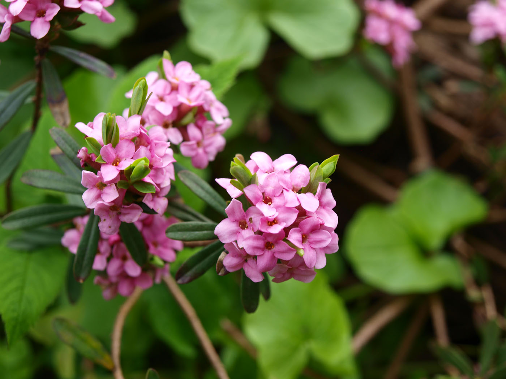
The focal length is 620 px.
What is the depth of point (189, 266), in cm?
17.8
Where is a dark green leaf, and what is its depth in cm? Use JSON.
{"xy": [55, 94], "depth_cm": 19.4}
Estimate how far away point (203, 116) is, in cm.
18.8
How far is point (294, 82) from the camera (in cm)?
35.4
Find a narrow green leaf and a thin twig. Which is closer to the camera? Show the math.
Narrow green leaf: at (87, 249), depth ≈ 18.0 cm
Thin twig: at (379, 322), depth ≈ 30.1 cm
Depths: 18.0 < 30.1
Answer: narrow green leaf
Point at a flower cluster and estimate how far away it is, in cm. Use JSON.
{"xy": [278, 218], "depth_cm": 16.2}
